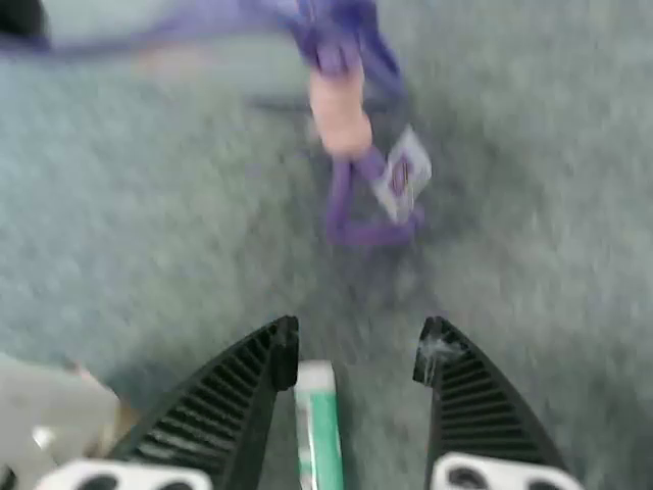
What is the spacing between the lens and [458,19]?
312 millimetres

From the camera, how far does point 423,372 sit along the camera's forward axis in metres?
0.11

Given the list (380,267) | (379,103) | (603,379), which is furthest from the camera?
(379,103)

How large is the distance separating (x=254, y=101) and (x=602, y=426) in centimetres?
27.3

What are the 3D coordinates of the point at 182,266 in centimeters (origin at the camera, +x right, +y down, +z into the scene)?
(-9.2, 1.3, 27.3)

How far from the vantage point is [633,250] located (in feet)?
0.75

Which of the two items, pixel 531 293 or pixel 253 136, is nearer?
pixel 531 293

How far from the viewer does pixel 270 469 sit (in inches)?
8.62

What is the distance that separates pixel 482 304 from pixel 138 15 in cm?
35.6

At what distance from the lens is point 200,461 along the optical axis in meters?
0.08

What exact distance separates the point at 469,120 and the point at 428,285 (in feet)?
0.35

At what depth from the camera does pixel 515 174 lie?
25.6cm

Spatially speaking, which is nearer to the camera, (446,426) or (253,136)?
(446,426)

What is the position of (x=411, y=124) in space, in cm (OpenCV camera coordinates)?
(4.6, -7.5, 28.3)

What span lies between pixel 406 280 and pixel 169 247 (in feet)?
0.47

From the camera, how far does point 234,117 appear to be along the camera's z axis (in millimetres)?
313

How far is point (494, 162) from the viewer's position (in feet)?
0.86

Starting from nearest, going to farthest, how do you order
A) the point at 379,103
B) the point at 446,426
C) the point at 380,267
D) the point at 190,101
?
the point at 446,426 < the point at 380,267 < the point at 379,103 < the point at 190,101

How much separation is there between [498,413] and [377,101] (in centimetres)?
24.1

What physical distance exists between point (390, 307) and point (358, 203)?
0.213ft

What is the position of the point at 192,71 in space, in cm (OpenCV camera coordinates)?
(-10.6, -12.8, 34.0)

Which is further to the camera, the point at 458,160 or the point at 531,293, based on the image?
the point at 458,160

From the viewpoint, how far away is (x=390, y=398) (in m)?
0.22
